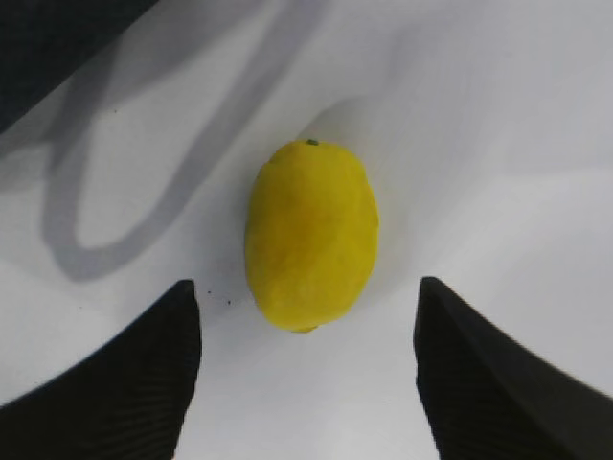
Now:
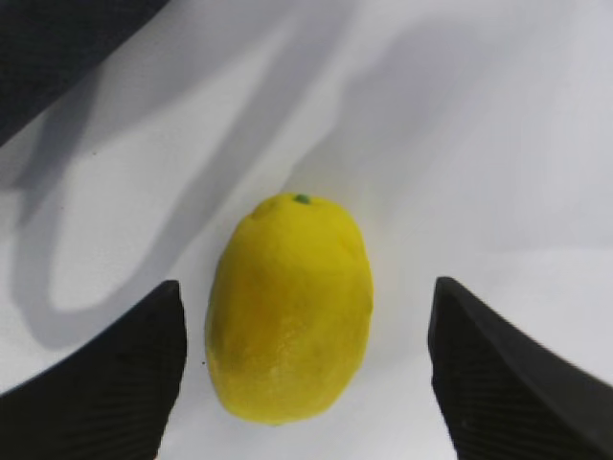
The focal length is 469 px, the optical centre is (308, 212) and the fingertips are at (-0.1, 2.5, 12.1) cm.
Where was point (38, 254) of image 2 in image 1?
[66, 196]
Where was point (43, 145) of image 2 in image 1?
[69, 102]
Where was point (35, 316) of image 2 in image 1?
[64, 253]
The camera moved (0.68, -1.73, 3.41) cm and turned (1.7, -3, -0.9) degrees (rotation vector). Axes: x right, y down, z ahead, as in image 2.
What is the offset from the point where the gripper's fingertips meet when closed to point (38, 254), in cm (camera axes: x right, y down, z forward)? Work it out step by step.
Match in image 1: (66, 196)
Lens distortion: small
Corrected for the turn = (66, 196) rotated by (-1.7, 3, 0.9) degrees = (97, 207)
Parallax in x = 97 − 38 = 59 px
Pixels from centre = 97 − 308 = -211 px
Depth = (focal length × move right − pixels from centre × move ahead) / parallax = (469 × 0.68 − (-211) × 3.41) / 59 = (318.92 − (-719.51)) / 59 = 1038.43 / 59 = 17.6 cm
Right of the camera = (x − centre x) × depth / focal length = (38 − 308) × 17.6 / 469 = -10.1 cm
Down from the camera = (y − centre y) × depth / focal length = (254 − 212) × 17.6 / 469 = 1.6 cm
Offset = (right, down, depth) − fingertips = (-10.1, 1.6, 17.6) − (-0.1, 2.5, 12.1) = (-10.0, -0.9, 5.5) cm
Between the fingers? no
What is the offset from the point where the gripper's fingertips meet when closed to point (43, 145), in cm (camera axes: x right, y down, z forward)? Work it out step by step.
Match in image 1: (69, 102)
Lens distortion: small
Corrected for the turn = (69, 102) rotated by (-1.7, 3, 0.9) degrees = (102, 116)
Parallax in x = 102 − 43 = 59 px
Pixels from centre = 102 − 308 = -206 px
Depth = (focal length × move right − pixels from centre × move ahead) / parallax = (469 × 0.68 − (-206) × 3.41) / 59 = (318.92 − (-702.46)) / 59 = 1021.38 / 59 = 17.3 cm
Right of the camera = (x − centre x) × depth / focal length = (43 − 308) × 17.3 / 469 = -9.8 cm
Down from the camera = (y − centre y) × depth / focal length = (145 − 212) × 17.3 / 469 = -2.5 cm
Offset = (right, down, depth) − fingertips = (-9.8, -2.5, 17.3) − (-0.1, 2.5, 12.1) = (-9.7, -5.0, 5.2) cm
Between the fingers? no
